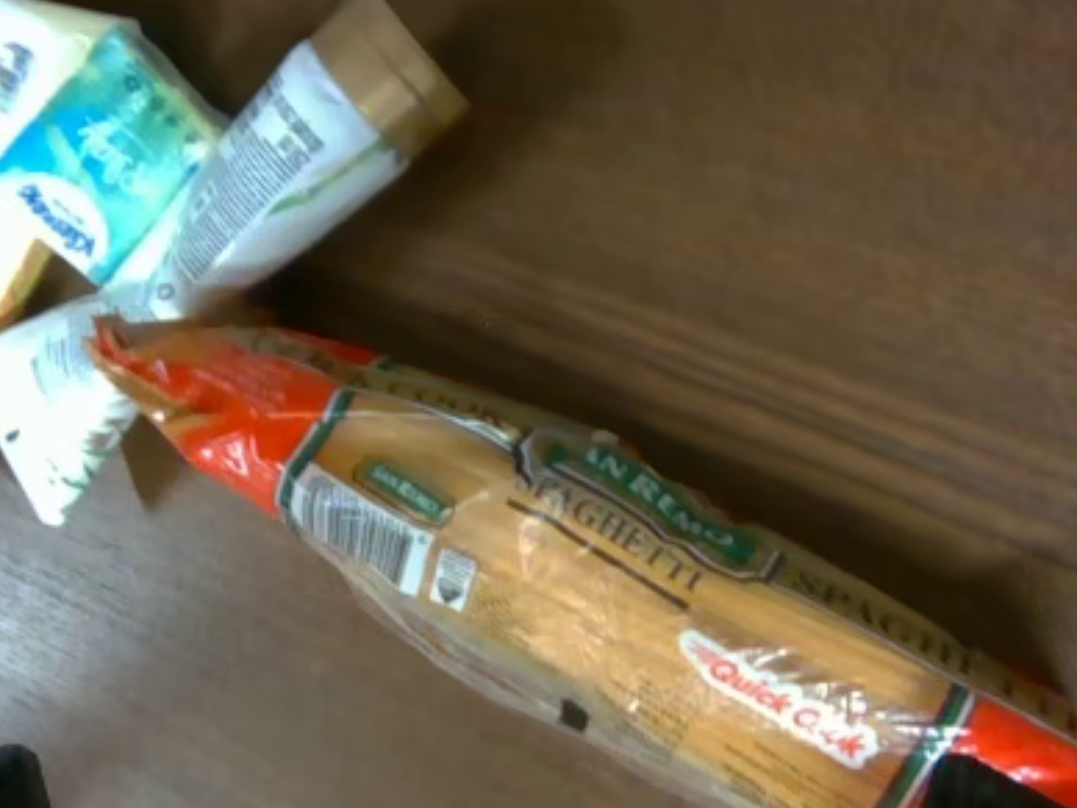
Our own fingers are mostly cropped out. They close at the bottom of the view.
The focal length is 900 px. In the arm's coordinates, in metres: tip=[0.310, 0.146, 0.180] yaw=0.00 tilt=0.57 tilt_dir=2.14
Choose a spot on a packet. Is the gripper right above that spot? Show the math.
Packet: pixel (634, 615)
Where the gripper would land: (657, 635)
Offset right in the image ~ -0.006 m
Offset up in the image ~ 0.005 m
Image right, in the arm's axes = (cos(yaw), sin(yaw)) = (cos(0.00), sin(0.00)) = (1.000, 0.000)
Image up, in the arm's axes = (-sin(yaw), cos(yaw)) = (0.000, 1.000)
Move = offset right * image right + offset up * image up = -0.006 * (1.000, 0.000) + 0.005 * (0.000, 1.000) = (-0.006, 0.005) m
Target = tip + move = (0.310, 0.146) + (-0.006, 0.005) = (0.304, 0.151) m
Distance to move = sqrt((-0.006)**2 + 0.005**2) = 0.008 m
Lined up (within 0.02 m)? 0.008 < 0.02, so yes
